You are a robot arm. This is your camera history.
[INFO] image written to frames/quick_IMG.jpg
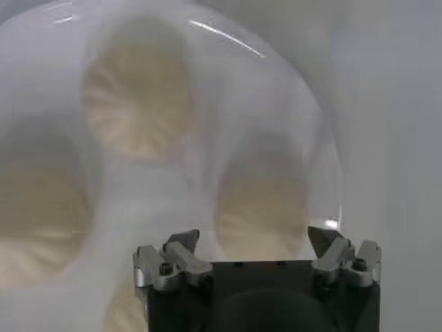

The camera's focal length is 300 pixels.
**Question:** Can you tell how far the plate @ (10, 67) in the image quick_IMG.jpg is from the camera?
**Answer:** Estimated at 213 millimeters.

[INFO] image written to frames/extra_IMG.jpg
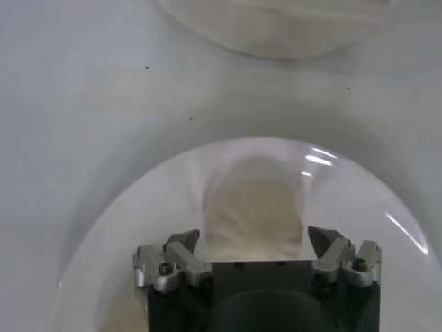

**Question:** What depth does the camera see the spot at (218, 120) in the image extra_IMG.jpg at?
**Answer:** 271 millimeters.

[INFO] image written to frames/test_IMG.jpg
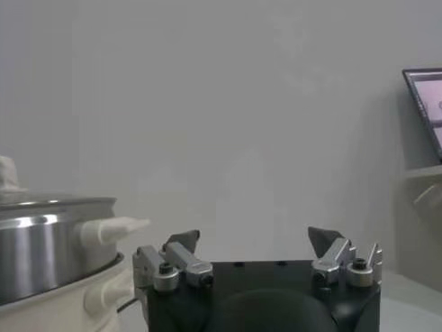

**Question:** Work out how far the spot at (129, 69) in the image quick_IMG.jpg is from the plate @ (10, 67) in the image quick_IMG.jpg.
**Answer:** Just about 76 millimeters.

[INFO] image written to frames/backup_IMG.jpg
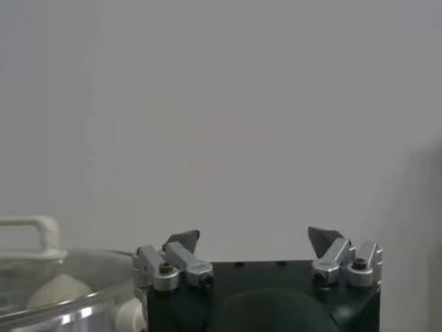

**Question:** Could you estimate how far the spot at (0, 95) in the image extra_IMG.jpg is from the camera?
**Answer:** It's about 266 millimeters away.

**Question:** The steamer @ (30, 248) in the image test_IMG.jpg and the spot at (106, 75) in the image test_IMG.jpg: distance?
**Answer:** Roughly 508 millimeters.

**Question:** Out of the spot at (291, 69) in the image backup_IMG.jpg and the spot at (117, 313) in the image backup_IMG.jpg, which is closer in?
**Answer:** The spot at (117, 313) in the image backup_IMG.jpg.

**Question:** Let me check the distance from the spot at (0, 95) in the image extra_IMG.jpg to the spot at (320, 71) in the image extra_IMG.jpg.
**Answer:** I'd say 284 millimeters.

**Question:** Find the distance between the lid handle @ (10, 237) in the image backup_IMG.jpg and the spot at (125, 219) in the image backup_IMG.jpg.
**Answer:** Roughly 243 millimeters in a straight line.

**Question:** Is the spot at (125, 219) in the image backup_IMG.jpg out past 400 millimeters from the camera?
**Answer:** yes

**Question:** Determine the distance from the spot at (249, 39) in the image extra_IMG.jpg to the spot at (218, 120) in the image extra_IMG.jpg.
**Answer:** roughly 82 millimeters

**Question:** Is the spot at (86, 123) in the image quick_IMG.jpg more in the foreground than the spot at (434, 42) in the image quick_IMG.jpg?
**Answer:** yes

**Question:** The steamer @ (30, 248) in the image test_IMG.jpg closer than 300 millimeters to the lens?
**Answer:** yes

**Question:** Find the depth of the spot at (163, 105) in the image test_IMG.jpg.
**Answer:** Roughly 668 millimeters.

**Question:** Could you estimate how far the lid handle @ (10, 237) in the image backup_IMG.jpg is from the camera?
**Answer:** Roughly 661 millimeters from the viewpoint.

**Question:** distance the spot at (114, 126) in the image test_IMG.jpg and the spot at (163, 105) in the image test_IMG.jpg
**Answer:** Somewhere around 114 millimeters.

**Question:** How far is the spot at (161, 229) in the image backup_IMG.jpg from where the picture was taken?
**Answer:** Approximately 648 millimeters.

